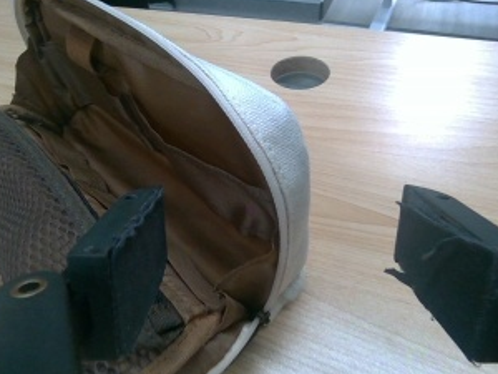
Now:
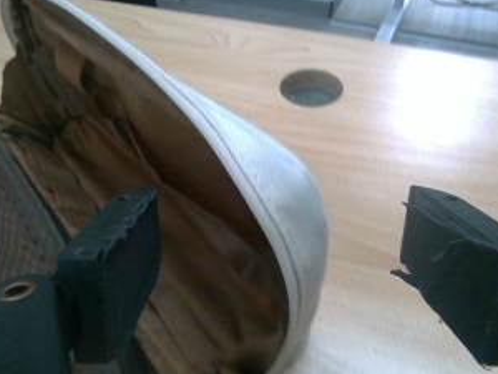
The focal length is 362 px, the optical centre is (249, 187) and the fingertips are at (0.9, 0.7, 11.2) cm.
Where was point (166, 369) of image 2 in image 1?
[177, 300]
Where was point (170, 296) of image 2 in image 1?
[177, 252]
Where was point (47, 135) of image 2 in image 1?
[57, 124]
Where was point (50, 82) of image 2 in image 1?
[59, 74]
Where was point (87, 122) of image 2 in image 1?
[92, 110]
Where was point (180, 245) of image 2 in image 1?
[185, 216]
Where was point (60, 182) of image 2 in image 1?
[73, 161]
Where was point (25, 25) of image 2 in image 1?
[36, 20]
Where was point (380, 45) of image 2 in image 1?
[368, 32]
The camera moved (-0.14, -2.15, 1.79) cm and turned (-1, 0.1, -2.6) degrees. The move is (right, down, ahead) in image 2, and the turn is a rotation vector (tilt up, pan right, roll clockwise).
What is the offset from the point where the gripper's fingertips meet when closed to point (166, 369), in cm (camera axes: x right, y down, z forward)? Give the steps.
In image 1: (177, 300)
Lens distortion: small
With the camera's turn undone = (177, 300) rotated by (1, -0.1, 2.6) degrees = (172, 290)
Disparity in y = 290 - 369 = -79 px
Pixels from centre = 290 - 187 = 103 px
Depth = (focal length · move down - pixels from centre · move ahead) / disparity = (362 · (-2.15) - 103 · 1.79) / (-79) = (-778.3 - 184.37) / (-79) = -962.67 / (-79) = 12.2 cm
Right of the camera = (x - centre x) · depth / focal length = (166 - 249) · 12.2 / 362 = -2.8 cm
Down from the camera = (y - centre y) · depth / focal length = (369 - 187) · 12.2 / 362 = 6.1 cm
Offset = (right, down, depth) - fingertips = (-2.8, 6.1, 12.2) - (0.9, 0.7, 11.2) = (-3.7, 5.4, 1.0) cm
Between the fingers? no
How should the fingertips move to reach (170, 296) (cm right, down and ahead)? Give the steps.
In image 1: (177, 252)
Lens distortion: small
With the camera's turn undone = (177, 252) rotated by (1, -0.1, 2.6) degrees = (174, 242)
Disparity in y = 242 - 296 = -54 px
Pixels from centre = 242 - 187 = 55 px
Depth = (focal length · move down - pixels from centre · move ahead) / disparity = (362 · (-2.15) - 55 · 1.79) / (-54) = (-778.3 - 98.45) / (-54) = -876.75 / (-54) = 16.2 cm
Right of the camera = (x - centre x) · depth / focal length = (170 - 249) · 16.2 / 362 = -3.5 cm
Down from the camera = (y - centre y) · depth / focal length = (296 - 187) · 16.2 / 362 = 4.9 cm
Offset = (right, down, depth) - fingertips = (-3.5, 4.9, 16.2) - (0.9, 0.7, 11.2) = (-4.4, 4.2, 5.0) cm
Between the fingers? no
